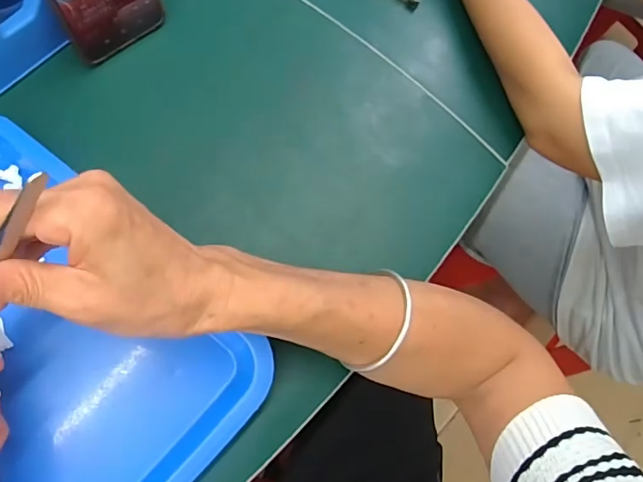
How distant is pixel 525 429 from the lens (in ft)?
0.92

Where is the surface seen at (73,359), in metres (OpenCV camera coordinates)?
(-0.157, 0.076, 0.303)

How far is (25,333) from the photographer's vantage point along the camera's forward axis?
0.30 meters

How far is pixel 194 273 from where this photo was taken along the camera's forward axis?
9.29 inches

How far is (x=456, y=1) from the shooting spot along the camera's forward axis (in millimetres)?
447

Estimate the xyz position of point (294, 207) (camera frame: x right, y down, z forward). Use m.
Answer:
(-0.018, -0.023, 0.368)

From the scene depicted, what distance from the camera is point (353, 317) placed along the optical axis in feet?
0.92

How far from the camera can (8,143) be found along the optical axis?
31.6 centimetres

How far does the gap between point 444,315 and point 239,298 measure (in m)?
0.13

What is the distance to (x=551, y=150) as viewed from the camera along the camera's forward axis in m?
0.39

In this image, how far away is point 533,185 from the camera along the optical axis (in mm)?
587

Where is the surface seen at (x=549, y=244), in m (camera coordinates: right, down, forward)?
(0.280, -0.002, 0.595)

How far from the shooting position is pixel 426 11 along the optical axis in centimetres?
44.1
